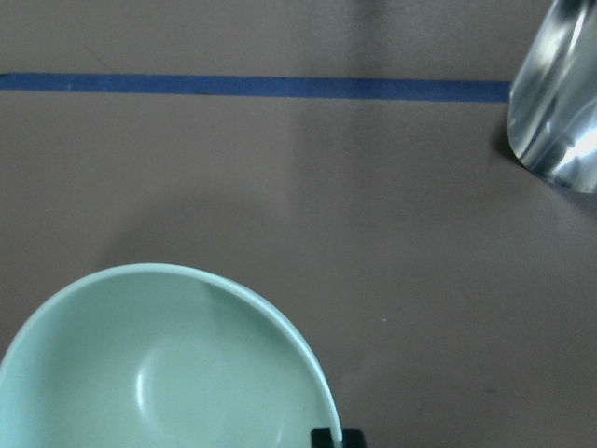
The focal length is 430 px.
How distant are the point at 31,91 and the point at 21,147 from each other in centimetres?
3.1

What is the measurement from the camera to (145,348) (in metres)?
0.194

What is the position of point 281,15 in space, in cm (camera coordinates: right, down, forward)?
(-0.9, -10.1, 21.0)

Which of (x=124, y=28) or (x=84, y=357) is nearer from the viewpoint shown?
(x=84, y=357)

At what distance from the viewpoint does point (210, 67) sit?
0.215 m

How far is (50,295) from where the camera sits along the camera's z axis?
22.7cm

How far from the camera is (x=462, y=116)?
198mm

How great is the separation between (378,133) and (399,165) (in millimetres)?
18

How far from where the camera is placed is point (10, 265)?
0.230 metres

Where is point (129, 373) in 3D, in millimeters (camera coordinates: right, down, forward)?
(-77, 68, 195)

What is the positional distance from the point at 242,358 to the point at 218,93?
0.128 m

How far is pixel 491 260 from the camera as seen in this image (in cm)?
19.6

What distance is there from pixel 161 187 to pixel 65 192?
2.10 inches

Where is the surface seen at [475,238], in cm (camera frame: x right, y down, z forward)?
(8.1, 0.7, 19.7)

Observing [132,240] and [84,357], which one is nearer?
[84,357]

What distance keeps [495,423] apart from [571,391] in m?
0.036

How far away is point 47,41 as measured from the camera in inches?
8.95

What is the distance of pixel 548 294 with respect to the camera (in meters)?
0.193

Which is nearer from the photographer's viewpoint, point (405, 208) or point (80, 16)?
point (405, 208)

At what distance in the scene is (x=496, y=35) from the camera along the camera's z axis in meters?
0.196

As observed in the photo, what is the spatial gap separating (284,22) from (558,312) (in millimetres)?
186
